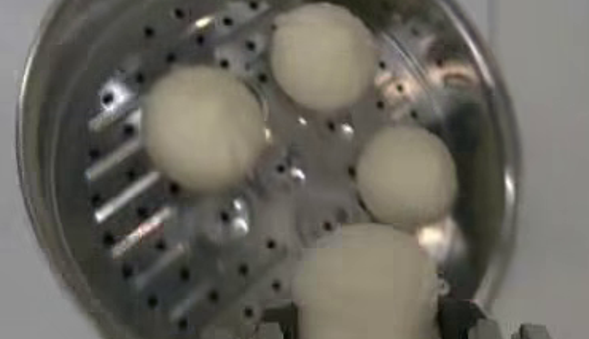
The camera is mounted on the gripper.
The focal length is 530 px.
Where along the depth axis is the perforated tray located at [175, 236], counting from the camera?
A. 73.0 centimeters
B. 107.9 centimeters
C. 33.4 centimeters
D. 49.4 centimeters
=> C
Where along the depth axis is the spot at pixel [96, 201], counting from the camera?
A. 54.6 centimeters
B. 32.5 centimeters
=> B
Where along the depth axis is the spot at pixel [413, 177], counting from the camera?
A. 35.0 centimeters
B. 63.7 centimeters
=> A
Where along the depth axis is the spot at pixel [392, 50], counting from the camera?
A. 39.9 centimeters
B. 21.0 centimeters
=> A
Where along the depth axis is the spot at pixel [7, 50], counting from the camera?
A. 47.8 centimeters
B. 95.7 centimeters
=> A
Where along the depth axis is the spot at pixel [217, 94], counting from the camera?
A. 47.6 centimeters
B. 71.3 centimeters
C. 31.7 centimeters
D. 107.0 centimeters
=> C
